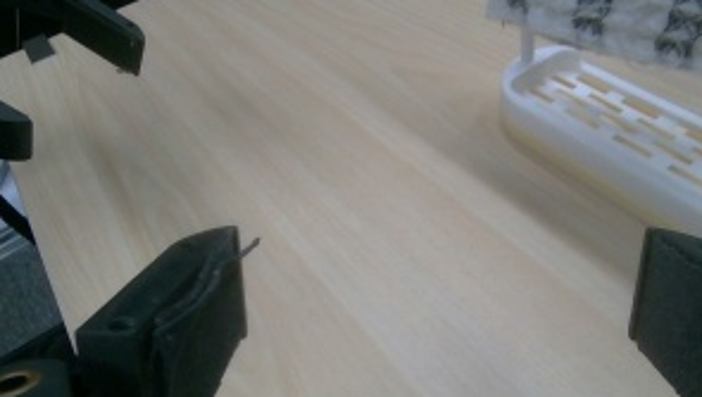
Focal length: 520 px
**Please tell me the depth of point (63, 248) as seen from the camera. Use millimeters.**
298 mm.

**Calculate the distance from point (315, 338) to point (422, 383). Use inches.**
2.0 in.

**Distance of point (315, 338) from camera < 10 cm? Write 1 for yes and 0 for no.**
0

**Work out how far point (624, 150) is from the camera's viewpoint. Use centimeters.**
23.2 cm.

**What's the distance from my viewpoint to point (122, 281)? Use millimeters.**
272 mm.

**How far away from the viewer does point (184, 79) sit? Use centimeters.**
39.7 cm.

